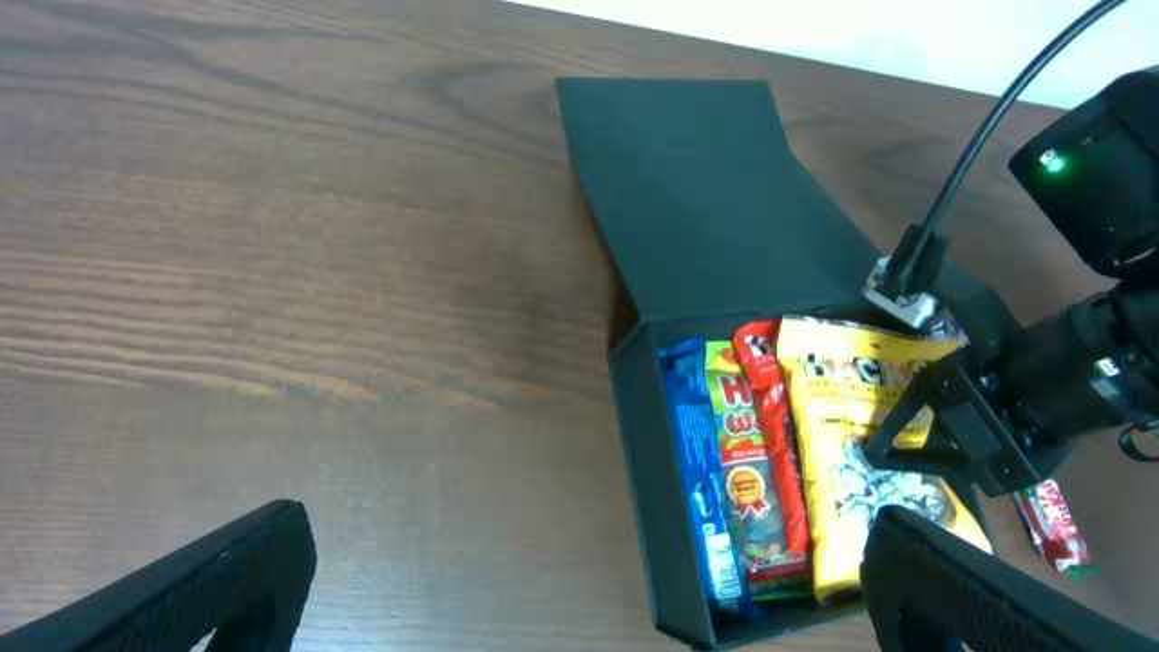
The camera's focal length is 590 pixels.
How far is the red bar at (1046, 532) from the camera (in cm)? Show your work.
True span: about 3.2 cm
Opposite edges: (1031, 539), (1072, 521)
Span in the image = sqrt((1072 - 1031)^2 + (539 - 521)^2) = 45 px
Distance = focal length * true span / span in the image = 590 * 3.2 / 45 = 42.0 cm
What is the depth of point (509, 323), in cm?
41.3
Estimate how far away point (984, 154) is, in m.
0.572
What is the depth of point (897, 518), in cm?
8.7
